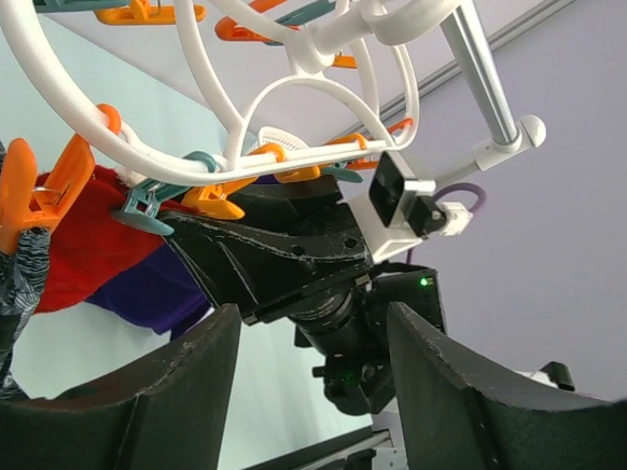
Does the end effector have to travel left to line up with the teal clothespin near x=149, y=194?
A. Yes
B. No
Answer: A
How much left-right adjustment before the fingers are lined up with the orange clip near x=25, y=205?
A. left by 105mm
B. right by 105mm
Answer: A
What forward advance puts the fingertips level with the orange clip near x=25, y=205?
A. 22mm
B. 6mm
C. 41mm
D. 12mm
Answer: C
